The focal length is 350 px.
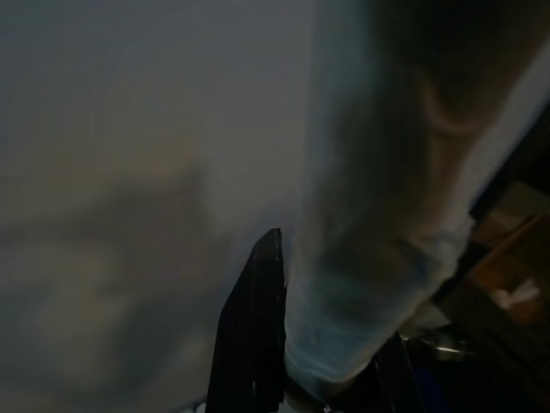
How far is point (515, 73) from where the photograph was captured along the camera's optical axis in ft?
0.127

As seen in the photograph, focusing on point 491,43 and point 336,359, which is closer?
point 491,43

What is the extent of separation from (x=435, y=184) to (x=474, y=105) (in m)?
0.011

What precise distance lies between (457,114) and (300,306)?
0.122ft

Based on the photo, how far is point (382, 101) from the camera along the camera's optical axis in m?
0.044

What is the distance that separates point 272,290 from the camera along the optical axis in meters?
0.076

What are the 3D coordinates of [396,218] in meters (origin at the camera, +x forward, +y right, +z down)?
(0.048, 0.016, 0.002)

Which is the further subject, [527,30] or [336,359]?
[336,359]

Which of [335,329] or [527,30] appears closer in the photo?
[527,30]

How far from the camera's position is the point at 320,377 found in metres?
0.062

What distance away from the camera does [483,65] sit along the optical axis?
0.126 ft

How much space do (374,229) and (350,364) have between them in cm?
2.6

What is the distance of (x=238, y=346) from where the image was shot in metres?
0.066

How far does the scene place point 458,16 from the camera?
0.037 metres

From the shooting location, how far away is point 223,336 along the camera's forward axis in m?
0.068

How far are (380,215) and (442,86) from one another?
0.058ft

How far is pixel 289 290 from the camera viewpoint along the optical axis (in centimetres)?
6.2

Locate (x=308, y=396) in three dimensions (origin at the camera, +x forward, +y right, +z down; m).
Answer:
(0.067, 0.006, 0.036)

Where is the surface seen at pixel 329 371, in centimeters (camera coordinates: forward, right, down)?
(6.1, 0.9, 2.9)

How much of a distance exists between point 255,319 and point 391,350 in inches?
1.06
